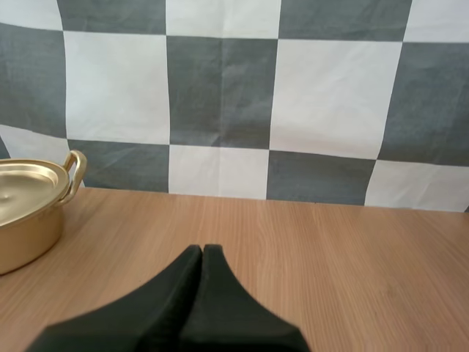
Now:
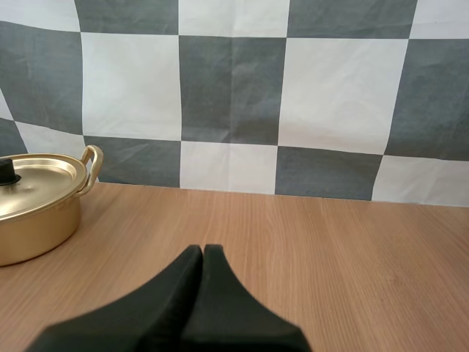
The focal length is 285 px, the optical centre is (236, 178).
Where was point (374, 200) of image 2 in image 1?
[367, 205]
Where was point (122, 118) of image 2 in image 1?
[107, 121]
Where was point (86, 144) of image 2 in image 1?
[70, 148]
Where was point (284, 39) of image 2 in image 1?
[276, 40]
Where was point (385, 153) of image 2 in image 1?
[379, 158]
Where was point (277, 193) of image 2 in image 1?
[268, 198]
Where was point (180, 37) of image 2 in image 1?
[168, 37]
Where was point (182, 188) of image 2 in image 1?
[170, 193]
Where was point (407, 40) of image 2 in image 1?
[400, 43]
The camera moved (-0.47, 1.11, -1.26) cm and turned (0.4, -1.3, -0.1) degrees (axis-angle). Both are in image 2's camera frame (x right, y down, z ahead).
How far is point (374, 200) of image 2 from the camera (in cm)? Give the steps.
In image 1: (367, 205)
Lens distortion: small
Corrected for the turn = (367, 205) rotated by (-0.4, 1.3, 0.1) degrees = (375, 208)
Disparity in y = 208 - 200 = 8 px, too small to triangulate
Depth by eye ≈ 46.0 cm
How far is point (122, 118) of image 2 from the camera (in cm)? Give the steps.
In image 1: (107, 121)
Lens distortion: small
Corrected for the turn = (107, 121) rotated by (-0.4, 1.3, 0.1) degrees = (115, 123)
Disparity in x = 115 - 122 = -7 px, too small to triangulate
Depth by eye ≈ 45.7 cm
